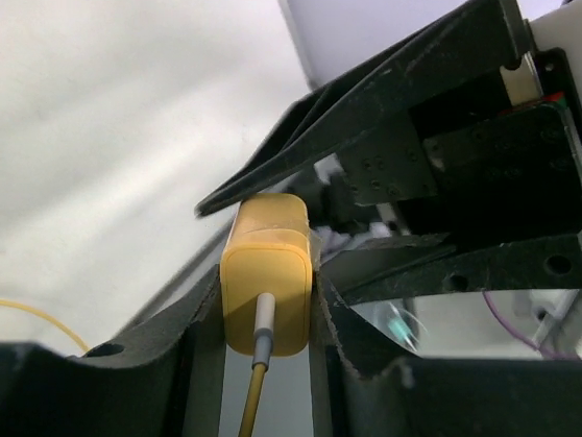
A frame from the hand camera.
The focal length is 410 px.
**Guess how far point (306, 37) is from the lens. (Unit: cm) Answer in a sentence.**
The distance between the lens and point (306, 37) is 75.2 centimeters.

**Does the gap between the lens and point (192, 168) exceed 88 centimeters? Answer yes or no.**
no

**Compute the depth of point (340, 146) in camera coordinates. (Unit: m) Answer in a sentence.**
Point (340, 146) lies at roughly 0.150 meters from the camera.

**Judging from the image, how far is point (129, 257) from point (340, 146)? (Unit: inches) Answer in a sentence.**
The segment joining point (129, 257) and point (340, 146) has a length of 10.9 inches.

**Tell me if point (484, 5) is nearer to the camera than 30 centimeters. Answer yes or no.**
yes

